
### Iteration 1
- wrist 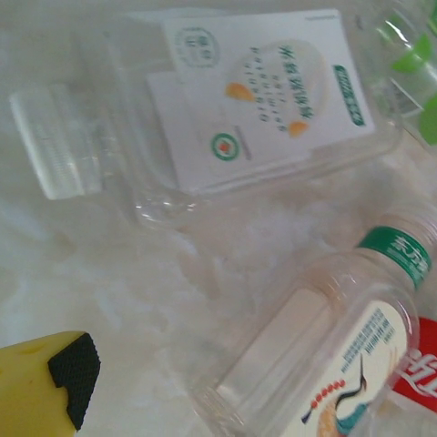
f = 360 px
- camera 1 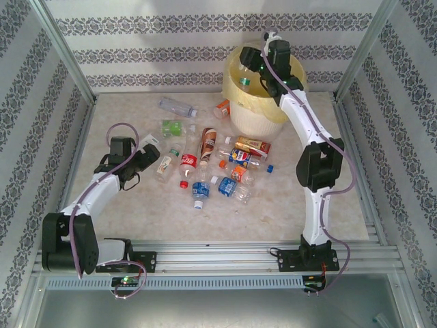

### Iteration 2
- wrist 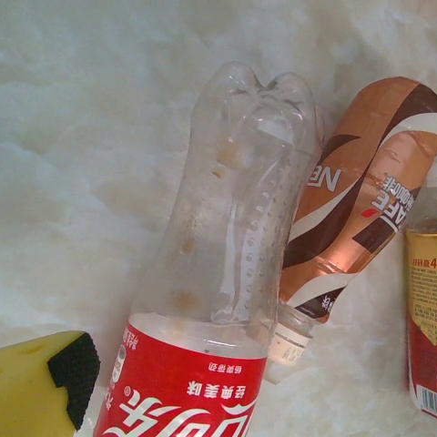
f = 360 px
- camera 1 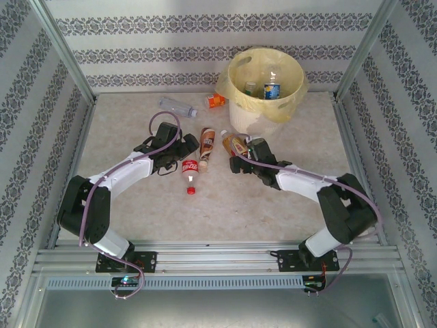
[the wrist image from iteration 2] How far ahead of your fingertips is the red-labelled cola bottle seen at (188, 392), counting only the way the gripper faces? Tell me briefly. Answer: The red-labelled cola bottle seen at (188, 392): 0.7 in.
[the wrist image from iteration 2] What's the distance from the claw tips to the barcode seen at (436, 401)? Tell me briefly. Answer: About 8.2 in straight-line.
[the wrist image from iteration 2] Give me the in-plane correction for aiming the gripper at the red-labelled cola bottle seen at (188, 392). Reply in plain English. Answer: 1.1 in left and 1.5 in down to line up with the red-labelled cola bottle seen at (188, 392).
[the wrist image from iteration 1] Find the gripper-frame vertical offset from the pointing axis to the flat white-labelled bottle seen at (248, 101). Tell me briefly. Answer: 2.1 in up relative to the gripper axis.
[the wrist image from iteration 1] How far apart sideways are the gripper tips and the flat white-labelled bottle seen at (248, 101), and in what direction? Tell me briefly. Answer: 0.4 in left, more or less.
